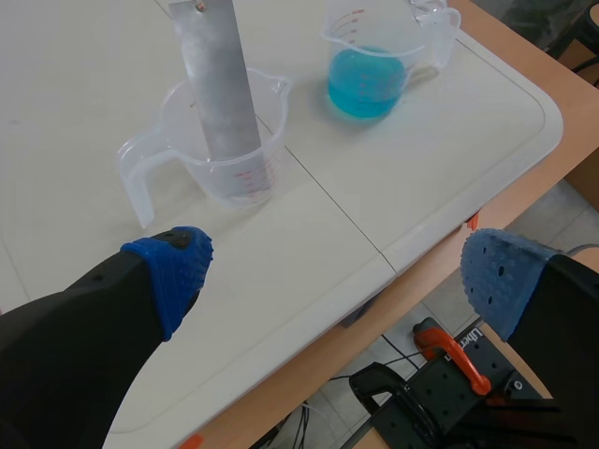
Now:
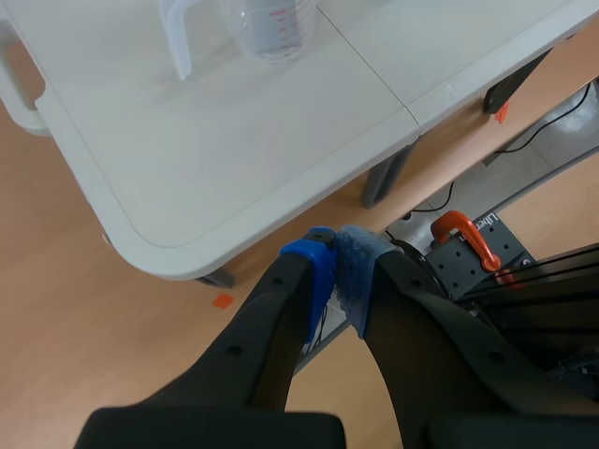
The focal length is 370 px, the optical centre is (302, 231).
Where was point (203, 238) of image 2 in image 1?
[162, 416]
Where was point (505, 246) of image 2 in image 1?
[493, 365]
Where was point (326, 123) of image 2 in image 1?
[298, 273]
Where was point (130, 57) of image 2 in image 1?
[91, 201]
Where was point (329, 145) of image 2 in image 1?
[303, 297]
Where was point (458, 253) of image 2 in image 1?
[445, 376]
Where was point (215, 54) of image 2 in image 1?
[182, 197]
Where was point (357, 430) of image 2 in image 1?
out of view
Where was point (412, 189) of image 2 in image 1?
[391, 303]
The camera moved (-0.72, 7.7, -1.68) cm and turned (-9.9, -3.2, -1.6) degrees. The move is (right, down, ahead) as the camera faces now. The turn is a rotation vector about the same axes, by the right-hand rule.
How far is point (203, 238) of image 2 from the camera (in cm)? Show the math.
Same point in image 1: (162, 416)
Lens distortion: small
With the camera's turn undone = (162, 416) rotated by (9.9, 3.2, 1.6) degrees = (190, 336)
Disparity in y = 336 - 238 = 98 px
Pixels from centre = 336 - 231 = 105 px
Depth = (focal length * move down - pixels from centre * move ahead) / disparity = (370 * 7.7 - 105 * (-1.68)) / 98 = (2849 - (-176.4)) / 98 = 3025.4 / 98 = 30.9 cm
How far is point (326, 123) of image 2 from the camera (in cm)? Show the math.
Same point in image 1: (298, 273)
Lens distortion: small
With the camera's turn undone = (298, 273) rotated by (9.9, 3.2, 1.6) degrees = (318, 209)
Disparity in y = 209 - 123 = 86 px
Pixels from centre = 209 - 231 = -22 px
Depth = (focal length * move down - pixels from centre * move ahead) / disparity = (370 * 7.7 - (-22) * (-1.68)) / 86 = (2849 - 36.96) / 86 = 2812.04 / 86 = 32.7 cm
